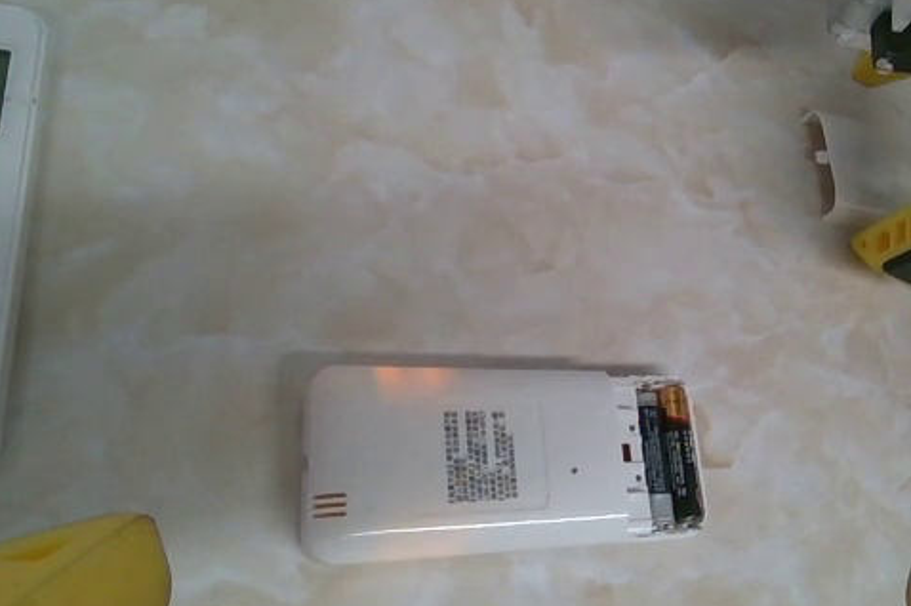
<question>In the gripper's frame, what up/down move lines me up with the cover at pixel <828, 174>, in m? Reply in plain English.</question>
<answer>The up/down offset of the cover at pixel <828, 174> from the tool axis, in the gripper frame, is 0.03 metres down.</answer>
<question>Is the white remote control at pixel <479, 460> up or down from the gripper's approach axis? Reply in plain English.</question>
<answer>To aim directly at the white remote control at pixel <479, 460>, the end effector must shift, in its own frame, down.</answer>
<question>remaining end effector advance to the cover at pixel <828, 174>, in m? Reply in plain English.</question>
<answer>Ignoring sideways offset, the cover at pixel <828, 174> is ahead of the fingertips along the gripper's axis by 0.26 metres.</answer>
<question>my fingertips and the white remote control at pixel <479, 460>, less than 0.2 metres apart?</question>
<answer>yes</answer>
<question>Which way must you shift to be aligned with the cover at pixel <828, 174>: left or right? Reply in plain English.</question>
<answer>Horizontally, the cover at pixel <828, 174> is offset from the gripper to the right.</answer>
